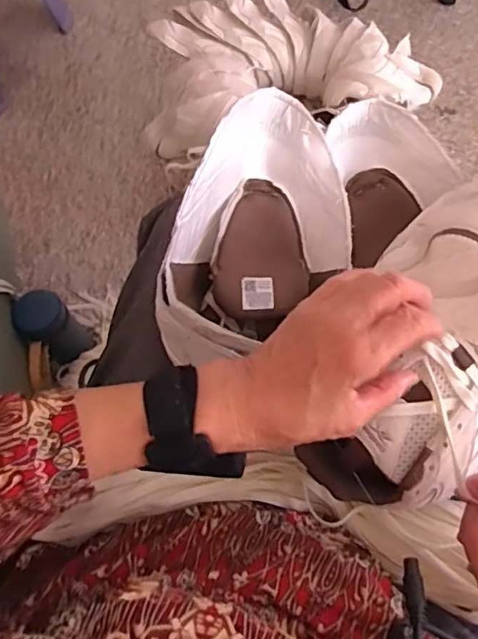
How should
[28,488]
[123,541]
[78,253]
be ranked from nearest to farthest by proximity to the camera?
[28,488], [123,541], [78,253]

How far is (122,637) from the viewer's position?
32.5cm

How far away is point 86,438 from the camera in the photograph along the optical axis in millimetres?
319

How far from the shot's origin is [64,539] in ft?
1.451

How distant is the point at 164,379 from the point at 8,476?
0.093 m

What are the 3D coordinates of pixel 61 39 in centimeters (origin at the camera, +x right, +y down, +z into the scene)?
(-37.2, -59.5, 122.4)

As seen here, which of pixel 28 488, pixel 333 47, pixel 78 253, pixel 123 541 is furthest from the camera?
pixel 78 253

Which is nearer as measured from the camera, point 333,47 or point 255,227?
point 255,227

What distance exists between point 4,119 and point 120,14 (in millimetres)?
345

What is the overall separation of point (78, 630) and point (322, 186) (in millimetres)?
347

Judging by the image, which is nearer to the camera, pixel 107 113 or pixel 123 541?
pixel 123 541

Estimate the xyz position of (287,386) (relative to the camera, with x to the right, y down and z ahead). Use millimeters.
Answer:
(29, 38, 326)

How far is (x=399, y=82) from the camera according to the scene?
88.6 cm

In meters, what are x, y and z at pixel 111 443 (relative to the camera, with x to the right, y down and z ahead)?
(-0.068, 0.067, 0.322)

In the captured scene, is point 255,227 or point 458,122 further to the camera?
point 458,122

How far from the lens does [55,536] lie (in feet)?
1.468

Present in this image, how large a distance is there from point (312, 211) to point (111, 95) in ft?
2.806

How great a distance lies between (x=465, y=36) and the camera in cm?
117.8

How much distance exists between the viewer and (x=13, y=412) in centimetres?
32.3

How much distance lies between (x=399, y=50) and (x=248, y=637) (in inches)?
35.77

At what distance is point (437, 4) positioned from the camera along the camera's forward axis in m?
1.226

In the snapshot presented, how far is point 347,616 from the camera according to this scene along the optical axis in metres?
0.362

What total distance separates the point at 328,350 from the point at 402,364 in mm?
80
